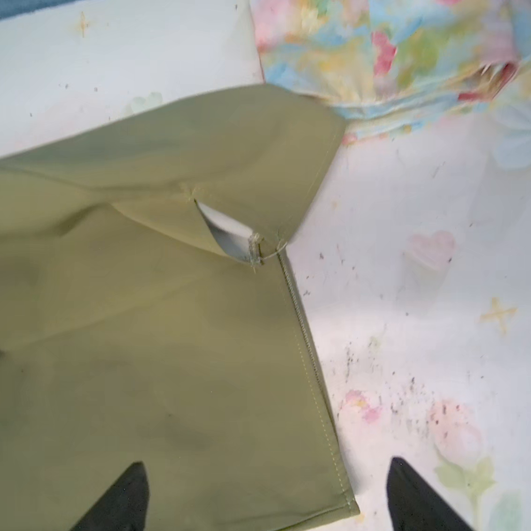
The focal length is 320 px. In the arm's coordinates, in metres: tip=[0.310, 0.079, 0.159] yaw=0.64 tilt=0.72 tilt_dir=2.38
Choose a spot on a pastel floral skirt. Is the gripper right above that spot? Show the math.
Pastel floral skirt: pixel (404, 48)
Spot straight below the gripper: (288, 415)
Gap right in the image ≈ 0.109 m
Gap up in the image ≈ 0.287 m
Image right, in the arm's axes = (cos(yaw), sin(yaw)) = (cos(0.64), sin(0.64)) = (0.802, 0.597)
Image up, in the arm's axes = (-sin(yaw), cos(yaw)) = (-0.597, 0.802)
Move = gap right · image right + gap up · image up = 0.109 · (0.802, 0.597) + 0.287 · (-0.597, 0.802) = (-0.084, 0.295) m
Target = tip + move = (0.310, 0.079) + (-0.084, 0.295) = (0.226, 0.374) m
Distance to move = √((-0.084)² + 0.295²) = 0.307 m
Lined up (within 0.02 m)? 0.307 ≥ 0.02, so no
